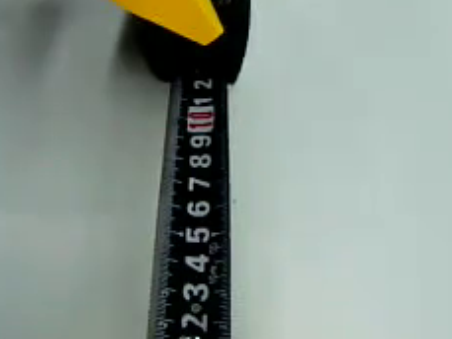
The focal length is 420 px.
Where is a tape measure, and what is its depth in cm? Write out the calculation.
Location: (192, 235)
Opposite edges: (156, 231), (227, 231)
Size in pixels = 227 - 156 = 71 px
True size ≈ 2.2 cm
Depth = focal length × true size / size in pixels = 420 × 2.2 / 71 = 13.0 cm
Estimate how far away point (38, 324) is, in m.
0.134
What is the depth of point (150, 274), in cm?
14.1
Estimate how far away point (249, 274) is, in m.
0.139
